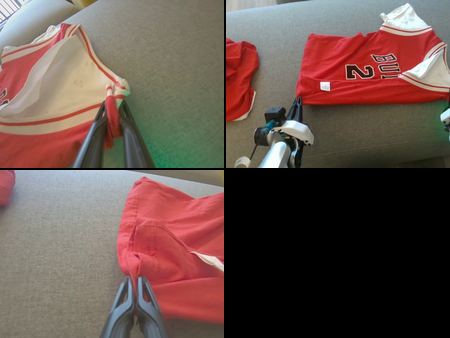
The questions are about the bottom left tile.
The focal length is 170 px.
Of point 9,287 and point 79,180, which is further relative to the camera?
point 79,180

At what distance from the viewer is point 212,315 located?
0.117m

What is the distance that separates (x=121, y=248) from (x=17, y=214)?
0.124 m

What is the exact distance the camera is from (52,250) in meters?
0.165

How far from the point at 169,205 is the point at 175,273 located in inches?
5.17

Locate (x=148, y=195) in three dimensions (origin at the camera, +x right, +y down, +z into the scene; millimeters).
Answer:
(49, -81, 228)

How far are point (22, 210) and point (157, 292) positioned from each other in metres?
0.173

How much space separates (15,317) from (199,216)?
0.221m

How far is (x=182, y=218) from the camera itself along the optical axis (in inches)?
8.13

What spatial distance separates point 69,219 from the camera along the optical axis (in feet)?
0.653

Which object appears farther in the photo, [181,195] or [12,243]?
[181,195]

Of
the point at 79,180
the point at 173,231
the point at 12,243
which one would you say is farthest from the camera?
the point at 79,180

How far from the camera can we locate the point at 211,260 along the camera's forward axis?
0.461 feet

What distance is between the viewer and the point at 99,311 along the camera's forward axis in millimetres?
133

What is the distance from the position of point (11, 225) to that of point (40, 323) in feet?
0.361

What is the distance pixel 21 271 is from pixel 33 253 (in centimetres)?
2.1

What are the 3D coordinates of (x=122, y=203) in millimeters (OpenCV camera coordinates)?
(15, -70, 235)

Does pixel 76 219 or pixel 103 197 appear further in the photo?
pixel 103 197

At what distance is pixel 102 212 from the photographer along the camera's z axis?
215 mm

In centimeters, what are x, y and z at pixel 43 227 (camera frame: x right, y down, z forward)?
(-7.1, -2.8, 18.5)

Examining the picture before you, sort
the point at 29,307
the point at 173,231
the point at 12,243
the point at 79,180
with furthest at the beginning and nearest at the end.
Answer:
1. the point at 79,180
2. the point at 173,231
3. the point at 12,243
4. the point at 29,307

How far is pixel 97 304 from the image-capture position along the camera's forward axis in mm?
137

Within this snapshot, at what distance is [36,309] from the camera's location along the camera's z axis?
13.1 centimetres
